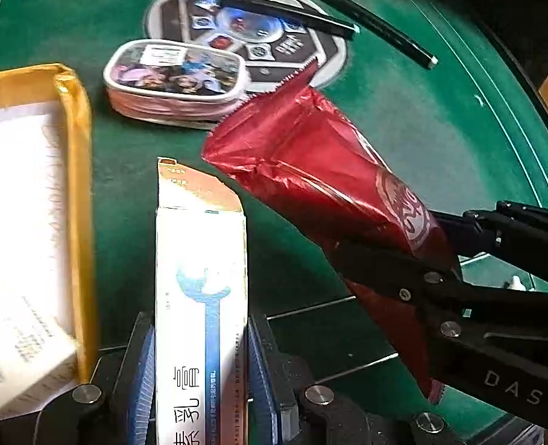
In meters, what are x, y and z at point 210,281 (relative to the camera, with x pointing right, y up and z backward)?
(-0.018, -0.017, -0.106)

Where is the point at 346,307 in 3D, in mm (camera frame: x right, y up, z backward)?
(48, -54, -236)

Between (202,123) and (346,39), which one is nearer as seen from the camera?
(202,123)

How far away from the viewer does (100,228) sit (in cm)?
21.7

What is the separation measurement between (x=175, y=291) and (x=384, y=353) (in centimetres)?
17.9

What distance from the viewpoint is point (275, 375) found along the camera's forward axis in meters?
0.082

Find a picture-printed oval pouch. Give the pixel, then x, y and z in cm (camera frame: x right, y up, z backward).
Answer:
(175, 76), at (-6.5, 10.2, -23.9)

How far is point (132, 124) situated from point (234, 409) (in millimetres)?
221

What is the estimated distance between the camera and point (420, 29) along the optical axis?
0.408 metres

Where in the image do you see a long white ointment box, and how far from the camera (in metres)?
[202,327], 0.100 metres

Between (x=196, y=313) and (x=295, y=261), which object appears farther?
(x=295, y=261)

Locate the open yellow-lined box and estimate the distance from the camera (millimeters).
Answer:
[78,182], 186 millimeters

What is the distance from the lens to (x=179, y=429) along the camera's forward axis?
9.1 centimetres

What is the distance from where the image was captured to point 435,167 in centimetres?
30.8

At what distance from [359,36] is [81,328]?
0.377 metres

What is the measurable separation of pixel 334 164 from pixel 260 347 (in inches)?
3.36

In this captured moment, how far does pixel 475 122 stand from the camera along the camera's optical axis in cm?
35.6

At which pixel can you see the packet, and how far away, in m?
(325, 182), 0.146 m

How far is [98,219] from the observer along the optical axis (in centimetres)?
21.9

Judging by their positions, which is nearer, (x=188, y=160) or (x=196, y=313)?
(x=196, y=313)

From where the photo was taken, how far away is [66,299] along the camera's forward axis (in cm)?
18.9
